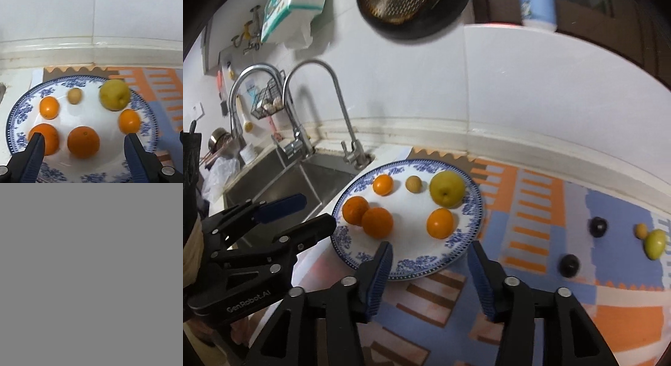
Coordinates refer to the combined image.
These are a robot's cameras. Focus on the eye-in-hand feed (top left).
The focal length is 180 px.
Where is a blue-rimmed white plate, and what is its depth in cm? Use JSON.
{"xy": [86, 179], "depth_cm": 18.6}
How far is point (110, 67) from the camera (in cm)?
38.1
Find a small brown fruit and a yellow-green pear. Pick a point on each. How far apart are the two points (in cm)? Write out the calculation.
Small brown fruit: at (74, 95), depth ≈ 28.5 cm
Yellow-green pear: at (114, 94), depth ≈ 26.3 cm
Offset across the image ≈ 6.1 cm
Depth offset = 28.5 − 26.3 = 2.2 cm
Total distance = √(offset across the image² + depth offset²) = √(6.1² + 2.2²) = 6.5 cm
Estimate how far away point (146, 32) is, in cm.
38.2
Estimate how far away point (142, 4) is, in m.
0.339
